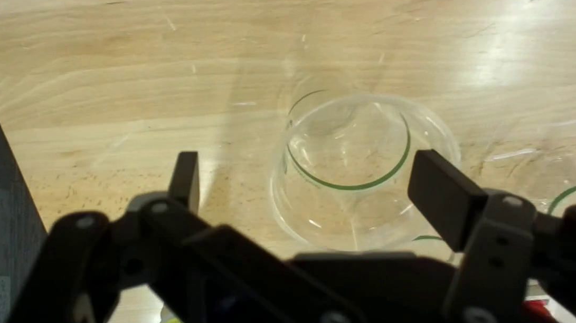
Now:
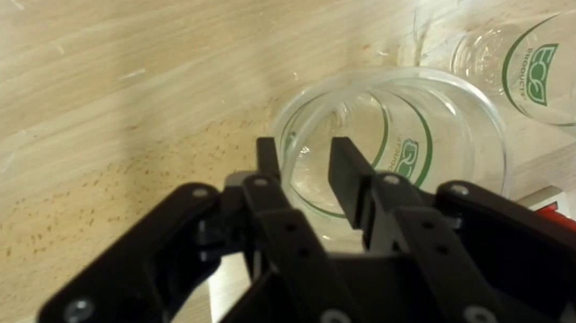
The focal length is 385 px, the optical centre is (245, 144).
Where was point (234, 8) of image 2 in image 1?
[347, 77]
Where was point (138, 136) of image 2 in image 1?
[230, 150]
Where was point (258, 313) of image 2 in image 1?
on the gripper
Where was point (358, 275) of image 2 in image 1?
on the gripper
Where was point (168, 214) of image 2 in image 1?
on the gripper
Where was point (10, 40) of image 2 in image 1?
[156, 50]
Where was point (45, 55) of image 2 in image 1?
[179, 70]
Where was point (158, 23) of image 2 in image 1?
[280, 71]
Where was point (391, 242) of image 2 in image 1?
on the gripper
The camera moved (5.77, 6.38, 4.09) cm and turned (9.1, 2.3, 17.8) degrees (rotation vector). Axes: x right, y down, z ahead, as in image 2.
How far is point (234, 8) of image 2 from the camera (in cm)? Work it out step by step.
Same point in image 1: (347, 77)
Lens distortion: small
With the camera's turn undone = (347, 77) rotated by (-9.1, -2.3, -17.8) degrees = (314, 113)
Shift in y = 113 - 8 = 105 px
Pixels from centre = 113 - 144 = -31 px
Depth = (focal length · move down - pixels from centre · move ahead) / shift = (385 · 6.38 - (-31) · 4.09) / 105 = (2456.3 - (-126.79)) / 105 = 2583.09 / 105 = 24.6 cm
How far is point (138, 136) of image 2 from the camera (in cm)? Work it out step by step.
Same point in image 1: (230, 150)
Lens distortion: small
With the camera's turn undone = (230, 150) rotated by (-9.1, -2.3, -17.8) degrees = (227, 218)
Shift in x = 227 - 138 = 89 px
Pixels from centre = 227 - 245 = -18 px
Depth = (focal length · move right - pixels from centre · move ahead) / shift = (385 · 5.77 - (-18) · 4.09) / 89 = (2221.45 - (-73.62)) / 89 = 2295.07 / 89 = 25.8 cm
